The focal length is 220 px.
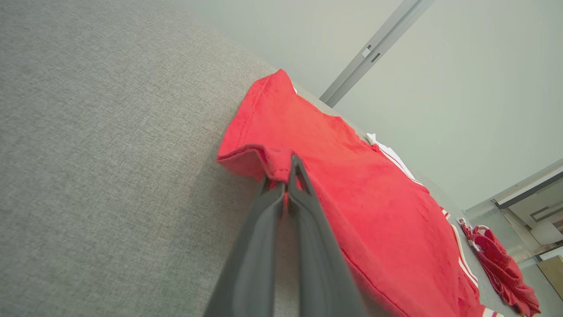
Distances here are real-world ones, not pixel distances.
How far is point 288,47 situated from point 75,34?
1.981 ft

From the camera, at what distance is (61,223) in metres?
0.115

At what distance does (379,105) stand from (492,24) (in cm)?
39.2

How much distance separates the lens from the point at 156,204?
0.482 feet

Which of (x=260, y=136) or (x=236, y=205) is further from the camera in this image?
(x=260, y=136)

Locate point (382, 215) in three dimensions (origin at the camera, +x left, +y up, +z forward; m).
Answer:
(-0.132, -0.074, 0.288)

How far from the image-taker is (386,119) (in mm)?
850

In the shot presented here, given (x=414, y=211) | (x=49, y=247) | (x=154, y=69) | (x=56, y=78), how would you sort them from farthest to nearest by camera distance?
(x=414, y=211) > (x=154, y=69) > (x=56, y=78) > (x=49, y=247)

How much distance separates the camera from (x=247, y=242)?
6.3 centimetres

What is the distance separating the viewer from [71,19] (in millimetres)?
193

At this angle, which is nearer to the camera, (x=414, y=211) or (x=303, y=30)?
(x=414, y=211)

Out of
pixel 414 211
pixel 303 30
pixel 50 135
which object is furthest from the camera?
pixel 303 30

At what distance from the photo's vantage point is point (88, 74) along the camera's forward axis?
0.552ft

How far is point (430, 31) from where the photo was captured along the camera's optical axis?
2.125 feet

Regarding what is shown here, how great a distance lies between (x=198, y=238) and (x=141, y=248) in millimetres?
35

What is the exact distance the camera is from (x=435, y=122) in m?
0.843

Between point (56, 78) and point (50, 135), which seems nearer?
point (50, 135)

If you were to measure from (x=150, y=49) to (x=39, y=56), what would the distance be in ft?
0.315

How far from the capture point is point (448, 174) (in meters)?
1.007

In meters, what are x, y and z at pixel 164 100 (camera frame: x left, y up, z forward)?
(0.107, 0.053, 0.197)

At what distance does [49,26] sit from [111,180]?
6.49 inches

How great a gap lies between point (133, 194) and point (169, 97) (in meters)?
0.102

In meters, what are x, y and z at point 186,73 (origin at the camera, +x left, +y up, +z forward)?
(0.106, 0.095, 0.237)
